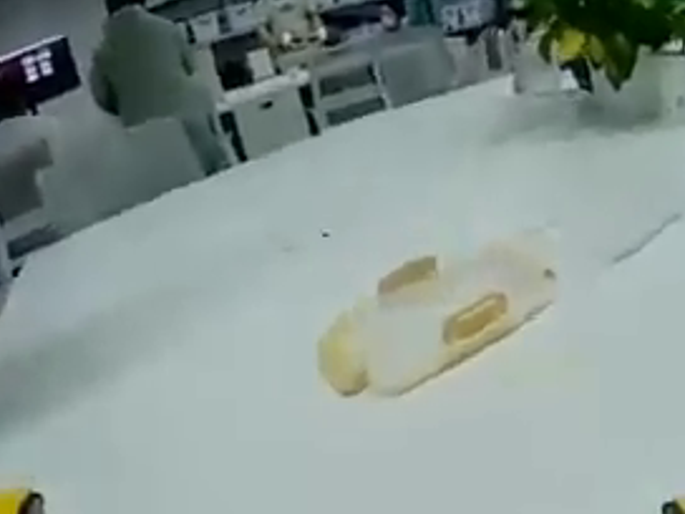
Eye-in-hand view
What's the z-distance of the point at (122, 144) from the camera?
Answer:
~1.389 m
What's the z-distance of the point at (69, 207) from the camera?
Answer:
~1.299 m
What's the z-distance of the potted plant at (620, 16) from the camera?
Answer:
~0.669 m
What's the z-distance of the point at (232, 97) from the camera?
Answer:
~3.317 m
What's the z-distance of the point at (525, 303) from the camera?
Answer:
~0.406 m
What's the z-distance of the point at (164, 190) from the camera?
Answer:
~1.446 m
